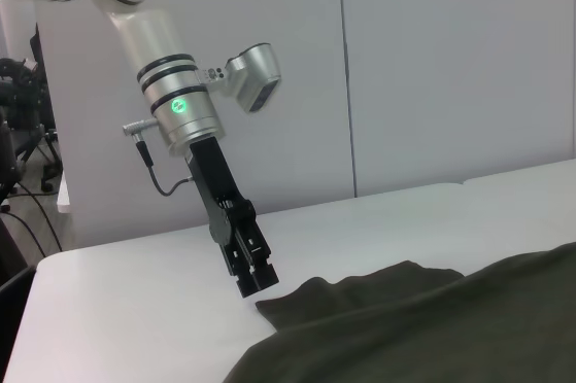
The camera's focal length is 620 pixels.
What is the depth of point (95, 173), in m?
0.85
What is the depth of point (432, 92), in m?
0.96
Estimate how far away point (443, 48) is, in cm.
94.7
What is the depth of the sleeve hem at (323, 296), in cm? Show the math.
Physical span: about 19.0 cm
Endpoints: (260, 313), (434, 268)
Span in the image = sqrt((434 - 260)^2 + (313 - 268)^2) = 180 px
Depth = focal length * physical span / span in the image = 620 * 19.0 / 180 = 65.4 cm
